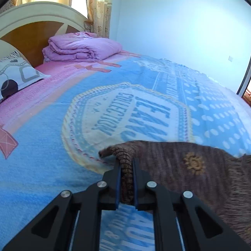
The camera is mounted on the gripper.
Q: At what distance from the camera does the bedspread at 52,150 appear? Round it.
A: Around 18 cm.
Q: I want to know how far the spot at 52,50 is from the camera. Round it.
A: It's 59 cm away.
Q: how far between the bedspread at 52,150 and the spot at 163,102
Round it.
A: 31 cm
Q: Not the pixel distance, the real one: how far is the spot at 52,50 from the spot at 105,223? Round it.
A: 95 cm or so.
Q: Looking at this photo, is the spot at 92,137 or the spot at 191,53 farther from where the picture was taken?
A: The spot at 191,53 is the more distant one.
